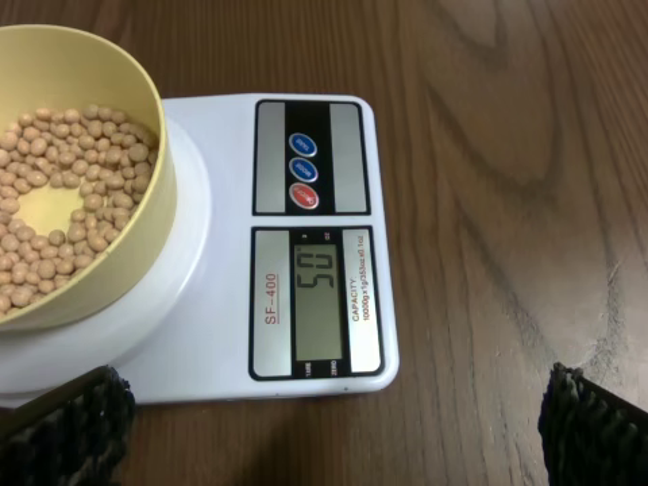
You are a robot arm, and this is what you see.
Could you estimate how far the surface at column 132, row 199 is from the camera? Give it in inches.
around 7.2 inches
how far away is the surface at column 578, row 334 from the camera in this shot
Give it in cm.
around 19.6 centimeters
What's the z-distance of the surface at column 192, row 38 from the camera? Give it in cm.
around 28.6 centimeters
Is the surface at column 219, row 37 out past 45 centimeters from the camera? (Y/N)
N
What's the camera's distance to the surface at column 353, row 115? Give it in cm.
around 23.3 centimeters
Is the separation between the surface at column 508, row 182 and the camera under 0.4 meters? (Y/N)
Y
